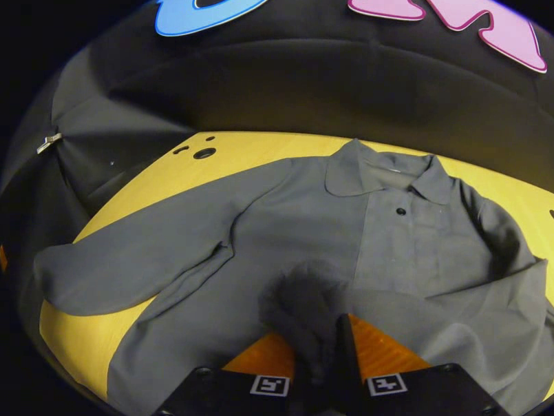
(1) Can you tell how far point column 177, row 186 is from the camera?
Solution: roughly 37.8 centimeters
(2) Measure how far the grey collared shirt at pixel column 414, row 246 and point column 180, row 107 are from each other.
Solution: roughly 59.6 centimeters
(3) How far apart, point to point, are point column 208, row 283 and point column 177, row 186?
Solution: roughly 24.1 centimeters
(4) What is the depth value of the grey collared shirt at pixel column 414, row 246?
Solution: roughly 22.0 centimeters
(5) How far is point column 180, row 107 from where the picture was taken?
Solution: roughly 47.3 centimeters
